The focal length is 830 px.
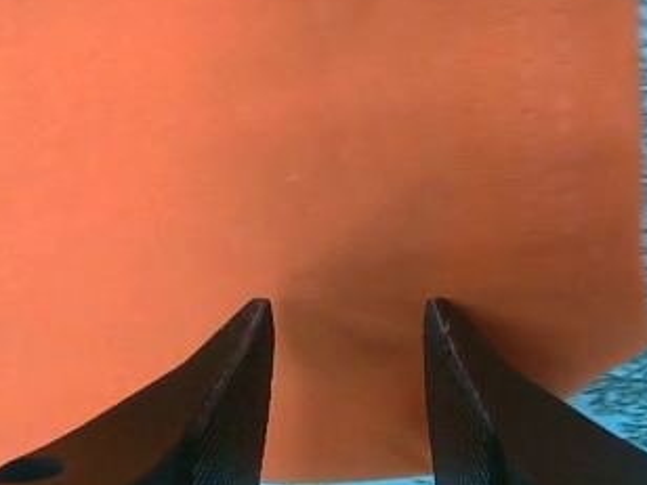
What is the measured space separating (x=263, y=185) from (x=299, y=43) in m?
0.028

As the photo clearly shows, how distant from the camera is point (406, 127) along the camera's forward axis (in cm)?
14.1

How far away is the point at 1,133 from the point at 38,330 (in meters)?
0.045

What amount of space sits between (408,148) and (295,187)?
0.023 metres

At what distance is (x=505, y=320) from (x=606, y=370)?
20 mm

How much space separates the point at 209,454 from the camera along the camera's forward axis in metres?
0.087

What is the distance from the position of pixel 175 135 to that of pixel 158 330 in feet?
0.144

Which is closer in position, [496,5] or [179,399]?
[179,399]

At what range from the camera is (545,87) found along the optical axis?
5.19 inches

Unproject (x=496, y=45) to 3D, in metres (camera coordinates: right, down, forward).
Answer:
(0.028, -0.032, 0.131)

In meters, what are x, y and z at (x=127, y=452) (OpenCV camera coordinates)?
(-0.019, 0.021, 0.083)

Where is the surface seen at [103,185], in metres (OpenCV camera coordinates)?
(-0.043, -0.011, 0.165)

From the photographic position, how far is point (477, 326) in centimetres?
15.2

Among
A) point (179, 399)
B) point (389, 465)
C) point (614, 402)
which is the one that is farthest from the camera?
point (389, 465)

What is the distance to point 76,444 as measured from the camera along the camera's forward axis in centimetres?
8.6

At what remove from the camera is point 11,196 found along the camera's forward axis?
173 millimetres

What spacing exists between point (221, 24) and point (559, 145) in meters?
0.062

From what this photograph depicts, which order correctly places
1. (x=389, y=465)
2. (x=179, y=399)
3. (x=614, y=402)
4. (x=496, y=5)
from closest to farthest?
(x=179, y=399) → (x=496, y=5) → (x=614, y=402) → (x=389, y=465)

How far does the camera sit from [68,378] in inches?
7.41

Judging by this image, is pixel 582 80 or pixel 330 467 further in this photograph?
pixel 330 467

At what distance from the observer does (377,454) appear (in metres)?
0.172

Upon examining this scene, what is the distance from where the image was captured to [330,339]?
0.536 ft

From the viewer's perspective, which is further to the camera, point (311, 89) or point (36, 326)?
point (36, 326)
